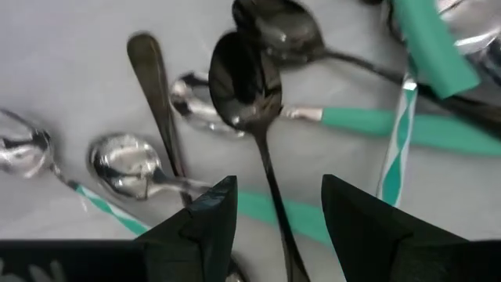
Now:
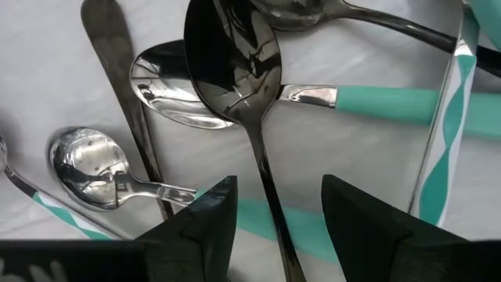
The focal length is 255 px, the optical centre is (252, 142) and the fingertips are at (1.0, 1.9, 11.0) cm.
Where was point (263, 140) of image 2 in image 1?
[268, 146]
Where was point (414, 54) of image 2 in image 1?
[376, 86]
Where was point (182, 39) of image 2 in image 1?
[208, 68]
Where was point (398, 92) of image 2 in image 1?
[366, 113]
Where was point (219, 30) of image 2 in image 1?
[238, 64]
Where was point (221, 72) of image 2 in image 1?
[236, 94]
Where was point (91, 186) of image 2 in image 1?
[124, 181]
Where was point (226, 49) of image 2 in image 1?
[242, 77]
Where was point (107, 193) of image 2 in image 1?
[138, 186]
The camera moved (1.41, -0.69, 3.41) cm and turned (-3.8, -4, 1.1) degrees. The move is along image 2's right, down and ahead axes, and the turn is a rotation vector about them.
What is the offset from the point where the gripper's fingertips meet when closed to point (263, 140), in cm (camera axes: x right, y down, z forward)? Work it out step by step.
In image 1: (268, 146)
Lens distortion: small
With the camera's turn undone = (268, 146) rotated by (3.8, 4, -1.1) degrees = (286, 129)
Parallax in x = 286 - 263 = 23 px
Pixels from centre = 286 - 252 = 34 px
Depth = (focal length * move right - pixels from centre * move ahead) / parallax = (255 * 1.41 - 34 * 3.41) / 23 = (359.55 - 115.94) / 23 = 243.61 / 23 = 10.6 cm
Right of the camera = (x - centre x) * depth / focal length = (263 - 252) * 10.6 / 255 = 0.5 cm
Down from the camera = (y - centre y) * depth / focal length = (140 - 142) * 10.6 / 255 = -0.1 cm
From the fingertips = (right, down, depth) - fingertips = (0.5, -0.1, 10.6) - (1.0, 1.9, 11.0) = (-0.5, -2.0, -0.4) cm
If I closed now, would that point be between the fingertips? no
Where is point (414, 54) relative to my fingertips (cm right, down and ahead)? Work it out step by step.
In image 1: (376, 86)
Lens distortion: small, but the parallax is too slight for a reliable depth
Estimated depth ~ 10.5 cm
Right of the camera ~ 6.8 cm
Down from the camera ~ -3.7 cm
From the fingertips = (right, down, depth) - fingertips = (6.8, -3.7, 10.5) - (1.0, 1.9, 11.0) = (5.8, -5.6, -0.5) cm
If I closed now, would that point be between the fingertips? no
